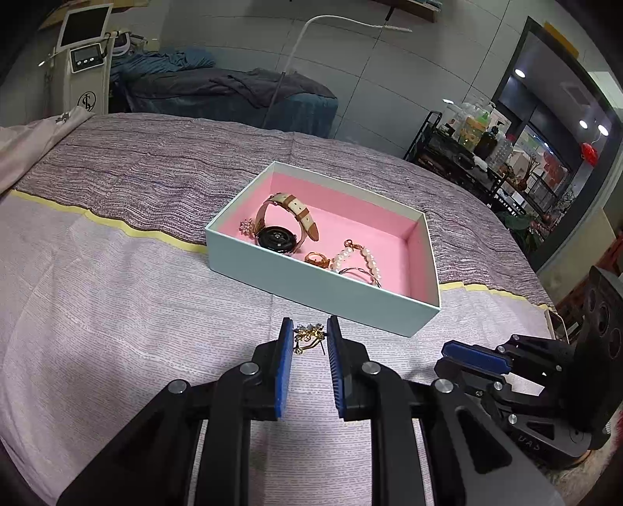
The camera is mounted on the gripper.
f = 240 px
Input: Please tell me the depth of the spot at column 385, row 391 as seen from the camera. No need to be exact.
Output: about 66 mm
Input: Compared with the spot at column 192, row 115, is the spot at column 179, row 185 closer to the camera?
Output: yes
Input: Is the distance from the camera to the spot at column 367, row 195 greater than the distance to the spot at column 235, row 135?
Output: no
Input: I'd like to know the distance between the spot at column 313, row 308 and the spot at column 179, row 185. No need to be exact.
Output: about 236 mm
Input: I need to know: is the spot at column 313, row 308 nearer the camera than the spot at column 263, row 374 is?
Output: no
